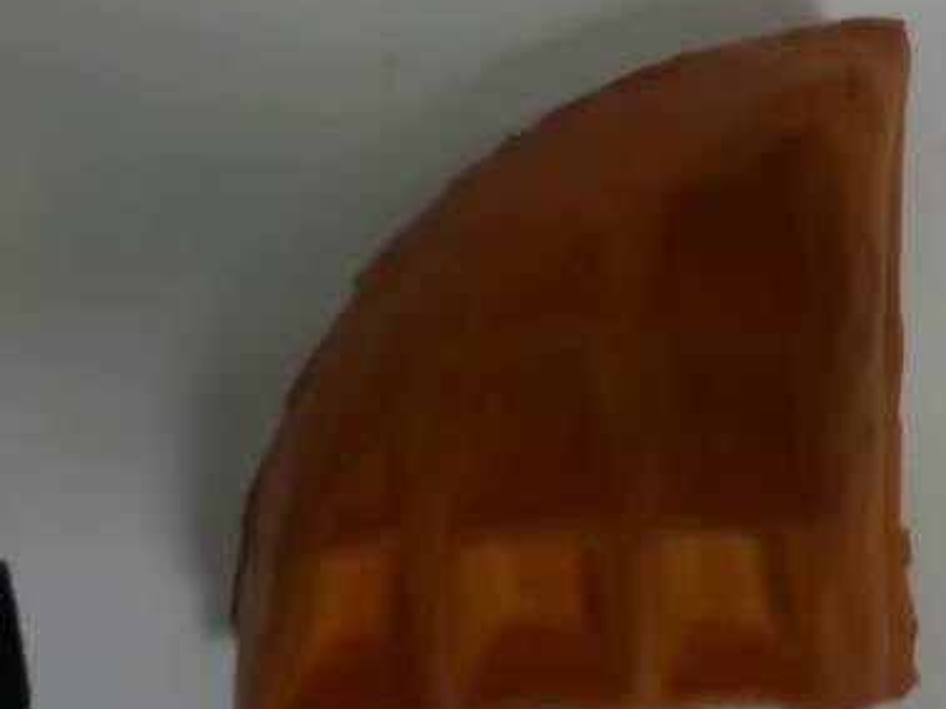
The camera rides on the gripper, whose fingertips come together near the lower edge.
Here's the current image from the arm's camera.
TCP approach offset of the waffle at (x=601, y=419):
4.7 centimeters
